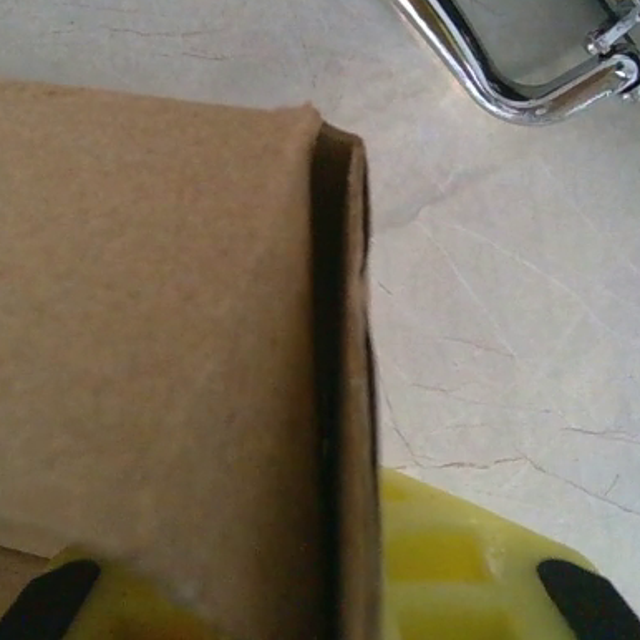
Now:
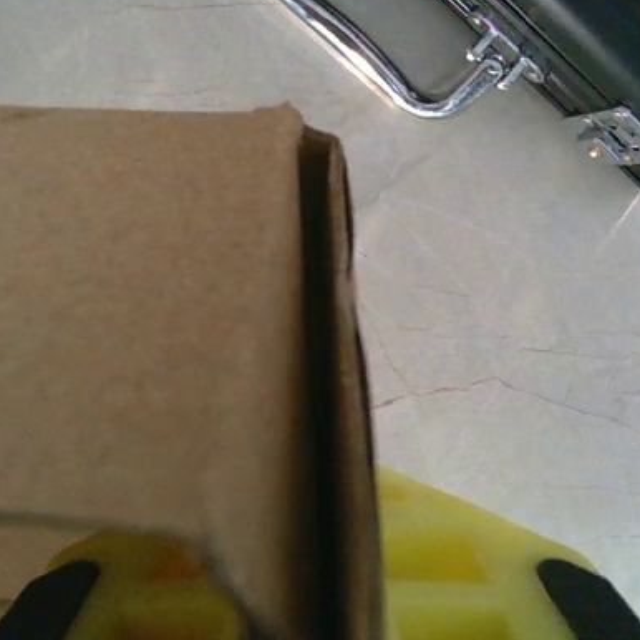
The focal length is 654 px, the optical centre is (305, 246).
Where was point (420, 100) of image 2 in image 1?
[502, 93]
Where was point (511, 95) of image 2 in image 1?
[632, 103]
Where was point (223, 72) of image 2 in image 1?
[224, 9]
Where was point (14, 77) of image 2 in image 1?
out of view
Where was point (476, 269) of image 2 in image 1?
[530, 324]
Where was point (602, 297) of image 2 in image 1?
out of view
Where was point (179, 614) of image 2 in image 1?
on the gripper
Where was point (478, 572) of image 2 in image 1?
on the gripper
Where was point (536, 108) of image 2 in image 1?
out of view
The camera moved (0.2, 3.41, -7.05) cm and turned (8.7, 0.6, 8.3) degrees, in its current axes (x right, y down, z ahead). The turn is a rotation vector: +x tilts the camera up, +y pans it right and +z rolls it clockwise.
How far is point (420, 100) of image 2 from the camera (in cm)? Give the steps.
Match in image 1: (502, 93)
Lens distortion: small
Corrected for the turn = (502, 93) rotated by (-8.7, -0.6, -8.3) degrees = (473, 170)
Disparity in y = 170 - 100 = 70 px
Pixels from centre = 170 - 246 = -76 px
Depth = (focal length * move down - pixels from centre * move ahead) / disparity = (654 * 3.41 - (-76) * (-7.05)) / 70 = (2230.14 - 535.8) / 70 = 1694.34 / 70 = 24.2 cm
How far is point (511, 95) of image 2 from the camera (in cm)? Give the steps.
Match in image 1: (632, 103)
Lens distortion: small
Corrected for the turn = (632, 103) rotated by (-8.7, -0.6, -8.3) degrees = (599, 161)
Disparity in x = 599 - 511 = 88 px
Pixels from centre = 599 - 305 = 294 px
Depth = (focal length * move right - pixels from centre * move ahead) / disparity = (654 * 0.2 - 294 * (-7.05)) / 88 = (130.8 - (-2072.7)) / 88 = 2203.5 / 88 = 25.0 cm
